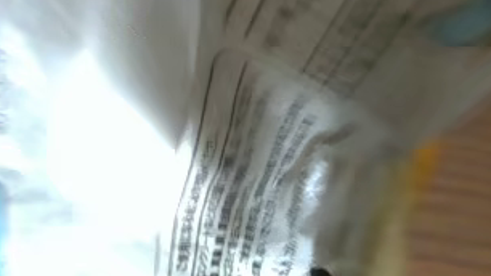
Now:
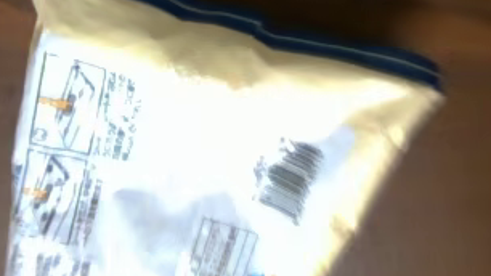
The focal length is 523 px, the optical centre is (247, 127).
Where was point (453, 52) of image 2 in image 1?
out of view
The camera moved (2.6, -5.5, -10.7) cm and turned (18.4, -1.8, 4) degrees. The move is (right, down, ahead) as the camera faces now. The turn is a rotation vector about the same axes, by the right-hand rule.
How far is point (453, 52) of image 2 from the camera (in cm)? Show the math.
Same point in image 1: out of view, so can't triangulate
Estimated depth ≈ 18.8 cm
